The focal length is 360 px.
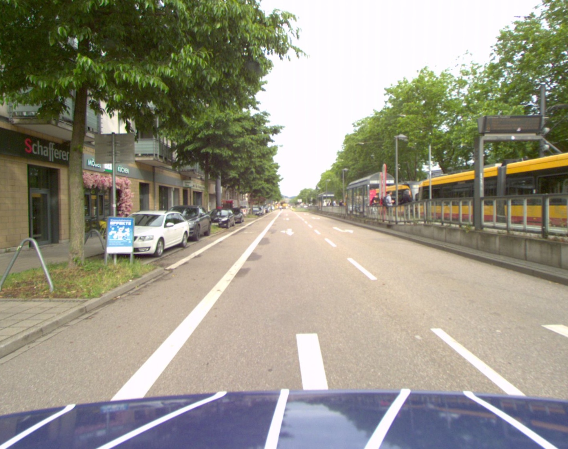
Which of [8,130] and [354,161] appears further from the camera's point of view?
[354,161]

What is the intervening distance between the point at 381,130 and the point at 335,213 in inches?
622

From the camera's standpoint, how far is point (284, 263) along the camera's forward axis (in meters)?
10.5

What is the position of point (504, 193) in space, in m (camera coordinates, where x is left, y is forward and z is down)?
(-11.39, 18.42, -1.63)

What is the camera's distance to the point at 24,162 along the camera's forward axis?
40.0ft

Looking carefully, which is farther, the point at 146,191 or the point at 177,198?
the point at 177,198

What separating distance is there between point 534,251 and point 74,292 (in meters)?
9.25

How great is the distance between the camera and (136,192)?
69.8 ft

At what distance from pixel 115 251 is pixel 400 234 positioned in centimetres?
1221

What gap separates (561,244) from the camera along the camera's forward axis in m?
7.02

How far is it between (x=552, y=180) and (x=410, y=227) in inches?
347

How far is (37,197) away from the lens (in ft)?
48.7

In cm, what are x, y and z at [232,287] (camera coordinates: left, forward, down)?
(112, 768, 133)

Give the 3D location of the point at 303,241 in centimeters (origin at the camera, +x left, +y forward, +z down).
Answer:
(-89, 1669, 75)

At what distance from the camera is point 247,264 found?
1058 cm

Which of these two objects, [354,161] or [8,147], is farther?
[354,161]

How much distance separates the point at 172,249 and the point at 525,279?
10.4 metres

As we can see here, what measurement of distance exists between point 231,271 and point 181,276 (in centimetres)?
128

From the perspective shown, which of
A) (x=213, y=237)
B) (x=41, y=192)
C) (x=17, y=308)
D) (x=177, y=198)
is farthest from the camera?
(x=177, y=198)

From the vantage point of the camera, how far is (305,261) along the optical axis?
1093cm

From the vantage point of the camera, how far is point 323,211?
5362 centimetres

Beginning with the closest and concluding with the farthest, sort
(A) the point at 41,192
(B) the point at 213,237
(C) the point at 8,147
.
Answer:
1. (C) the point at 8,147
2. (A) the point at 41,192
3. (B) the point at 213,237

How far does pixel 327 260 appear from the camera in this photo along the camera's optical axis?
36.0 feet
